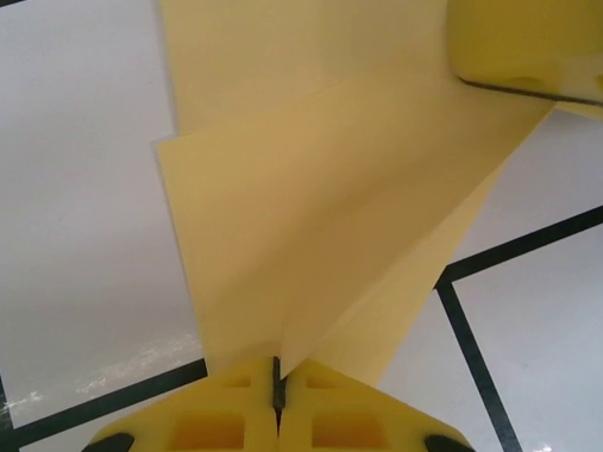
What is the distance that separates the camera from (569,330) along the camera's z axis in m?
0.11

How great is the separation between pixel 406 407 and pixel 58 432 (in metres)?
0.07

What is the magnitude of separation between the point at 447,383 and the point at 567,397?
28 millimetres

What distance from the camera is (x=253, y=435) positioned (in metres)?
0.07

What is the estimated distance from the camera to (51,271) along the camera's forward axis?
0.10 metres

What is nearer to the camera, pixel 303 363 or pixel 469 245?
pixel 303 363

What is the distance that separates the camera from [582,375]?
0.363ft

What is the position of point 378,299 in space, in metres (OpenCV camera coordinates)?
(0.017, 0.016, 0.107)

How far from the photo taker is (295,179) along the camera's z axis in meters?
0.11

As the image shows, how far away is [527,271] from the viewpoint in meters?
0.11

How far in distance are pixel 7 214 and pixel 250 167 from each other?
56mm

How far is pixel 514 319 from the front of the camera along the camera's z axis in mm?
111

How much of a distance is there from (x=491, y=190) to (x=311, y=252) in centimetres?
4.7

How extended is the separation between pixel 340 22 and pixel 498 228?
0.06 meters

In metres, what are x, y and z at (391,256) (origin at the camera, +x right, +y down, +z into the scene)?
(0.021, 0.007, 0.109)

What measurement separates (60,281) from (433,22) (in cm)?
11.0

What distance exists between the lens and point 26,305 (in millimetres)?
100

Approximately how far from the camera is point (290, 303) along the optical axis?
105mm

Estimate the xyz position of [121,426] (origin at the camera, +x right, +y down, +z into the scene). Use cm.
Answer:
(-2.5, 2.8, 6.6)

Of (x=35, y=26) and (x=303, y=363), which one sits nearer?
(x=303, y=363)
